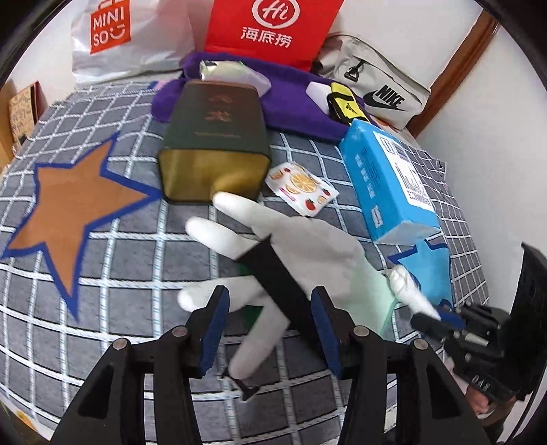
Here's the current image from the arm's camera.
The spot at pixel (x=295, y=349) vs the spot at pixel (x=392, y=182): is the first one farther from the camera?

no

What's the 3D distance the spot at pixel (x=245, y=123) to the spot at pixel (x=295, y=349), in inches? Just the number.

6.9

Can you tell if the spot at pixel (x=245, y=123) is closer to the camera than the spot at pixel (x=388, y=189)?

yes

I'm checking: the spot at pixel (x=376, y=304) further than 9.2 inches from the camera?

no

